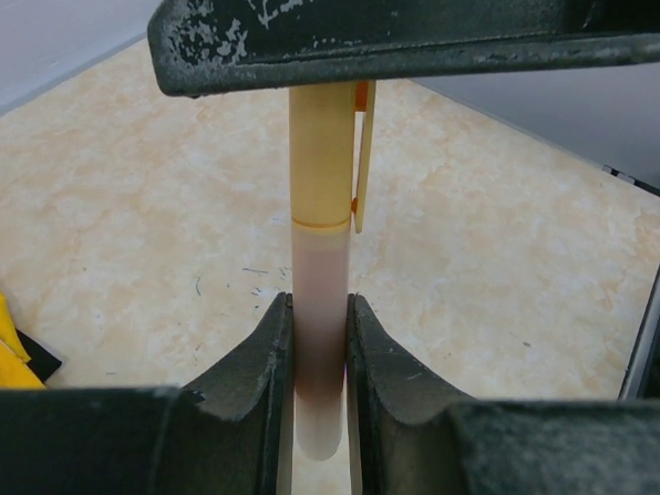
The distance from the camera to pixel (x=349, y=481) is 36 cm.
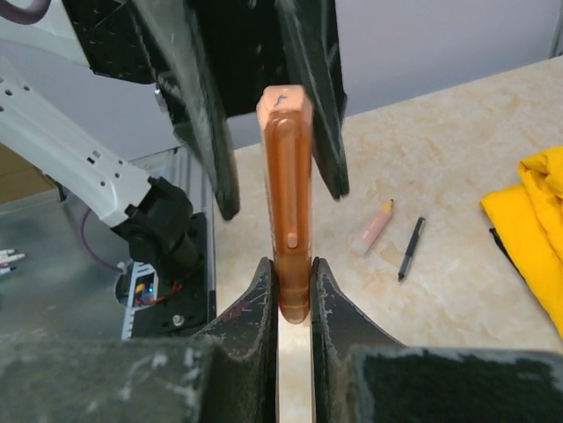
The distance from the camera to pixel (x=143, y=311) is 53 cm.
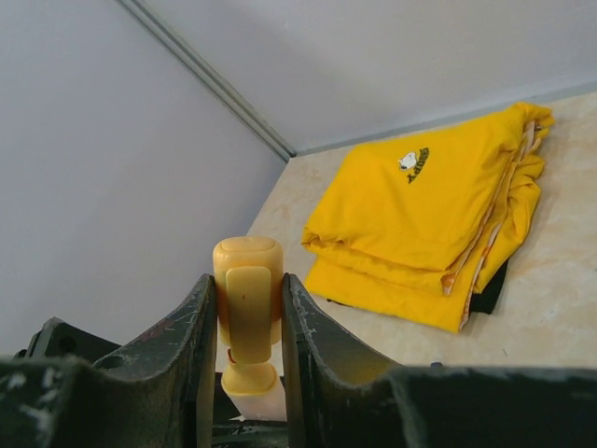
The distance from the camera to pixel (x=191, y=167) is 86 cm.
